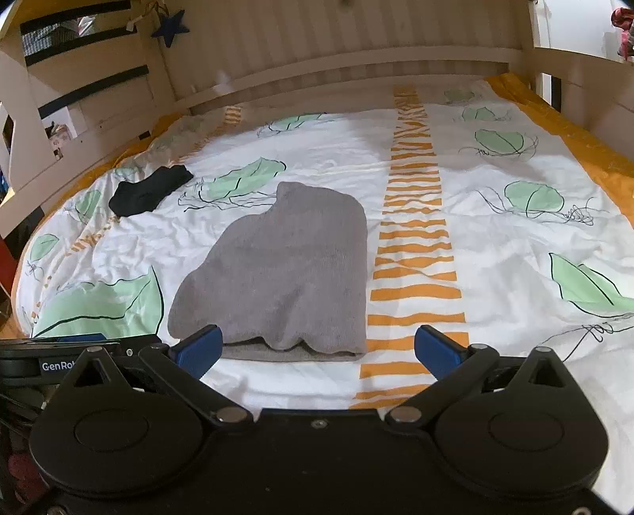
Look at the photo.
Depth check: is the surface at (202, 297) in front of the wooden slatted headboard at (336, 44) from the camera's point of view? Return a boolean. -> True
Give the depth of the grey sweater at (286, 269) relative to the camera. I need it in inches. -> The camera is 11.7 in from the grey sweater at (286, 269).
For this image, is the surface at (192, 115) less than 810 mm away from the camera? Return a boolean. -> False
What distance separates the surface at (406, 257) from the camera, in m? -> The camera is 0.344 m from the surface at (406, 257).
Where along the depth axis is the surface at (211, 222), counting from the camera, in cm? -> Somewhere near 55.3 cm.
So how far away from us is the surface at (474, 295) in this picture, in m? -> About 0.271 m.
